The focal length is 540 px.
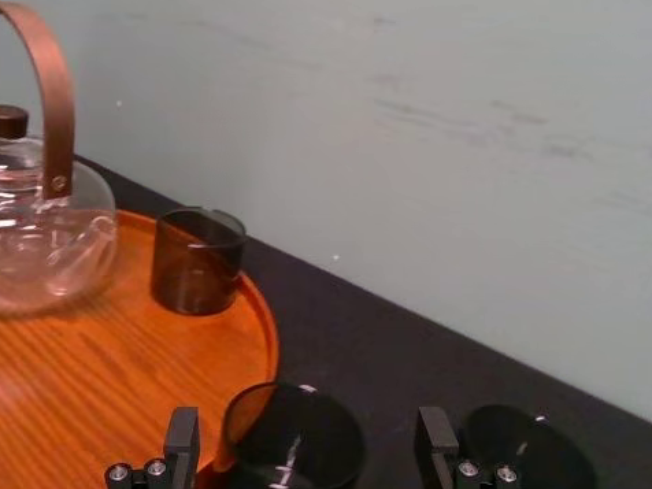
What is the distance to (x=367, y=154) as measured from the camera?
1.555 ft

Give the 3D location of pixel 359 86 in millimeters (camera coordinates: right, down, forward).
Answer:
(28, -133, 462)

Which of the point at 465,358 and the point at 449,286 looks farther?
the point at 449,286

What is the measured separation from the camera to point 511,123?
0.42m

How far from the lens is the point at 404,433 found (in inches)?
13.23

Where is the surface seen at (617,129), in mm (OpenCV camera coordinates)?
(200, -79, 386)

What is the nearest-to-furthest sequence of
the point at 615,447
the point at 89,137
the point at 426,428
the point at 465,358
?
1. the point at 426,428
2. the point at 615,447
3. the point at 465,358
4. the point at 89,137

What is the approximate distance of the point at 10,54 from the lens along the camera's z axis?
2.142 ft

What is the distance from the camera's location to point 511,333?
1.504ft

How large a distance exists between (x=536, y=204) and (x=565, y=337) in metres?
0.11

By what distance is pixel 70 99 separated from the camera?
305 millimetres

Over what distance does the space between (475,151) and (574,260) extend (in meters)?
0.11

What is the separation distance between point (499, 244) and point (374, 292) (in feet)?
0.40

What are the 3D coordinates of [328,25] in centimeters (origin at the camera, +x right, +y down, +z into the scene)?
(0.1, -18.5, 46.0)

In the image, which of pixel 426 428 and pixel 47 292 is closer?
pixel 426 428

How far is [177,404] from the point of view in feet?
1.01

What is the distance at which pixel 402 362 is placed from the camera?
0.41 m

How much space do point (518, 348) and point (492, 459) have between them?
0.571 feet

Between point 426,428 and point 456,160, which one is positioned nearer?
point 426,428

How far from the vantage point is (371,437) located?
326 millimetres

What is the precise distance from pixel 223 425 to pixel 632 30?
0.35 metres

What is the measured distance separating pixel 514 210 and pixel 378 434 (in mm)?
210

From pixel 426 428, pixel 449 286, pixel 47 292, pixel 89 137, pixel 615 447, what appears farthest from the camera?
pixel 89 137
